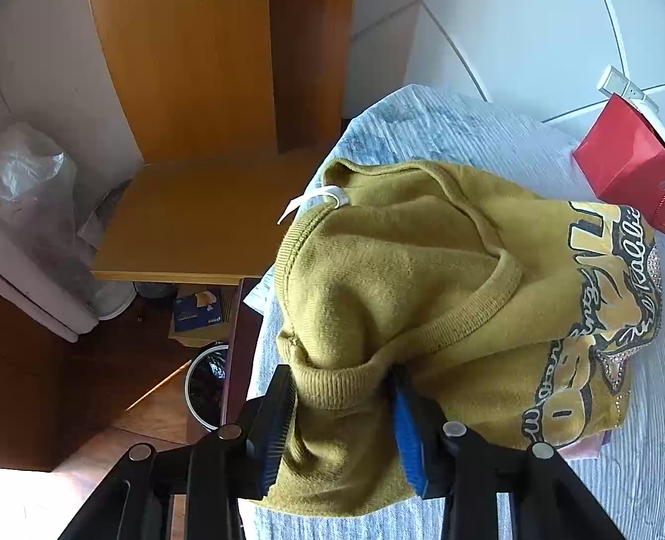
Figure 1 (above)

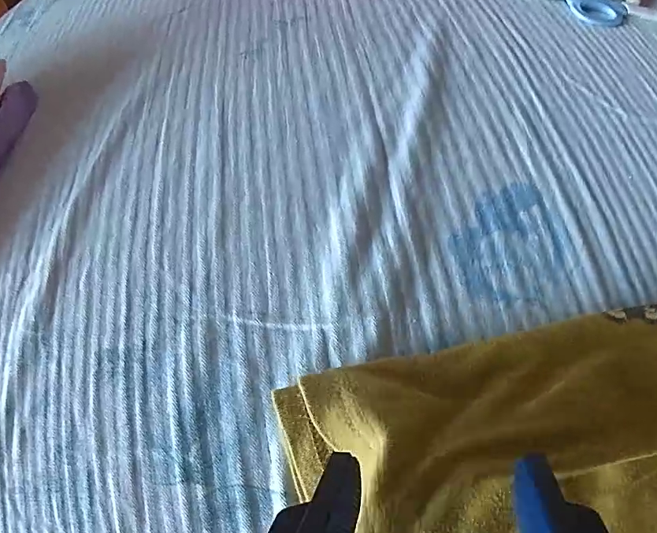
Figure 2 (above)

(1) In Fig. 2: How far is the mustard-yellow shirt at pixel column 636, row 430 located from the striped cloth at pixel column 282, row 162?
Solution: 237 millimeters
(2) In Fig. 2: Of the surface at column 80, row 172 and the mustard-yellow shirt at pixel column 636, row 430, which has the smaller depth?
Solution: the mustard-yellow shirt at pixel column 636, row 430
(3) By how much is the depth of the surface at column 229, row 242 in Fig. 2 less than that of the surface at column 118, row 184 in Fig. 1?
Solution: 470 millimeters
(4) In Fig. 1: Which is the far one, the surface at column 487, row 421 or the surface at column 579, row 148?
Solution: the surface at column 579, row 148
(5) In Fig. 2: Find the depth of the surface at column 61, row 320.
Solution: 251 millimeters
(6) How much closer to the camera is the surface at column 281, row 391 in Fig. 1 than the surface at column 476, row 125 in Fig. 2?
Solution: 198 millimeters
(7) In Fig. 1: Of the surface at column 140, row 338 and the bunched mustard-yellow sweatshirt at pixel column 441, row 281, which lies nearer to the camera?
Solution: the bunched mustard-yellow sweatshirt at pixel column 441, row 281
